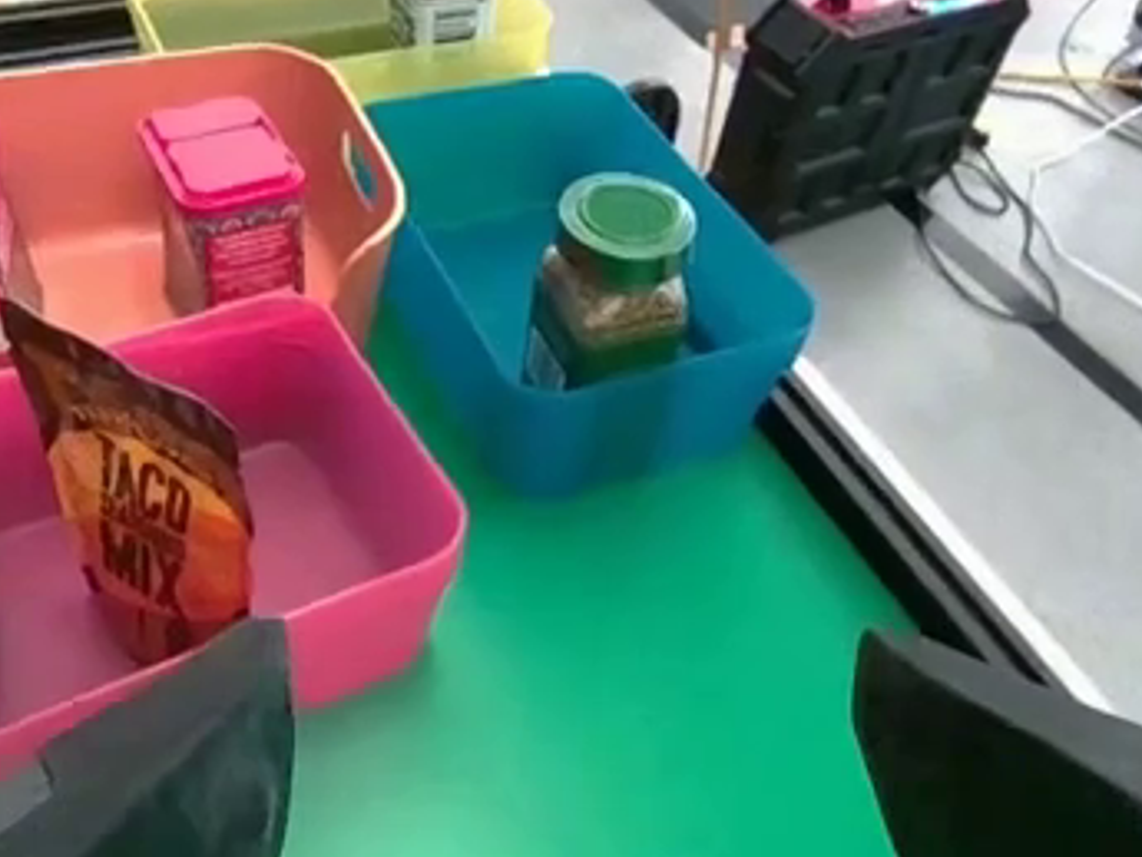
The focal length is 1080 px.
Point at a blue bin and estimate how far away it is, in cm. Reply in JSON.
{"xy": [597, 445], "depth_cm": 39.0}
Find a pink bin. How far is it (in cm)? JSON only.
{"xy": [349, 534], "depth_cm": 38.9}
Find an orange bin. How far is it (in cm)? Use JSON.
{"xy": [91, 163], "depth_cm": 46.1}
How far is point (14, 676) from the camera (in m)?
0.342
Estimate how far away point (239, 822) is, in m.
0.087
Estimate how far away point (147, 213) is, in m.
0.483
